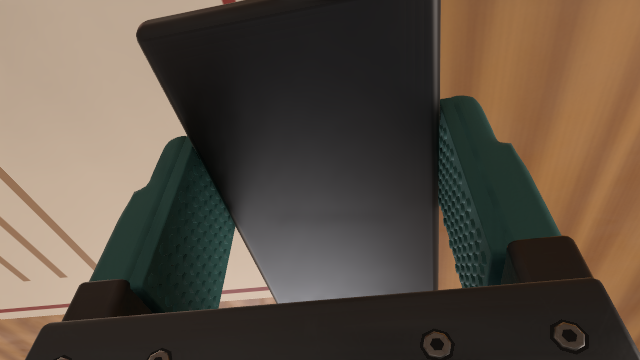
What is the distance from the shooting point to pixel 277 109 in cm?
10.7

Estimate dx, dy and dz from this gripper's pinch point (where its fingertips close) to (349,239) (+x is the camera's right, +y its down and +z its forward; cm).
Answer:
(0.9, 2.6, 1.4)

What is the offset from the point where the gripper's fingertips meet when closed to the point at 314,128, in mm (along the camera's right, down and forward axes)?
(-3, -9, -20)

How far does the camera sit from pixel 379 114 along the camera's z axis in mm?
108

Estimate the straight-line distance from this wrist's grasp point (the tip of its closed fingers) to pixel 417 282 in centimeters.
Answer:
6.8

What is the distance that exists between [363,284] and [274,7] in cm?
11.4

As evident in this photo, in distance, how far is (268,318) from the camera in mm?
67

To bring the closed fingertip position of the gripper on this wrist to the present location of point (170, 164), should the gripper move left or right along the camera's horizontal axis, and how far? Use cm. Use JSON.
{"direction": "left", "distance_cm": 4.3}

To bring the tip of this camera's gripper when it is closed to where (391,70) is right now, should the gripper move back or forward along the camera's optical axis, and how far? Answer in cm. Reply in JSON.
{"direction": "back", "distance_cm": 3.2}

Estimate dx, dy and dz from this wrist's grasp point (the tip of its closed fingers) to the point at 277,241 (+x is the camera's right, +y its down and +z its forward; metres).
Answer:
(-0.017, 0.027, 0.015)

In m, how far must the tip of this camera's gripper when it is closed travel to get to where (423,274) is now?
0.06

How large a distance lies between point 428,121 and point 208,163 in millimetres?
63

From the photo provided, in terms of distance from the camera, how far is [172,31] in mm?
93

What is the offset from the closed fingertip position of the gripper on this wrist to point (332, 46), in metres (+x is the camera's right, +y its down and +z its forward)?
(0.001, -0.026, -0.036)

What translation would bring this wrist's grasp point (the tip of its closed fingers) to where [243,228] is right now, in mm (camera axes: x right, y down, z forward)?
(-28, 22, 10)

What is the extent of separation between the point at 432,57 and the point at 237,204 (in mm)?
74

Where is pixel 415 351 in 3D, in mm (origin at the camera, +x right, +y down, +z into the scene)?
(14, 25, 59)

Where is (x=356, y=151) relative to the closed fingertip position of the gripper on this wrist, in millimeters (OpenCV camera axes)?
(9, -3, -14)

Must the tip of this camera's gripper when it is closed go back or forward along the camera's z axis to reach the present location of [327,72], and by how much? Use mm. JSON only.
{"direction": "back", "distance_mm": 32}

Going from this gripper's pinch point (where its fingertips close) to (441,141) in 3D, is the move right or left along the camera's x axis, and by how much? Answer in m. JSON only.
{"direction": "right", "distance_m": 0.032}
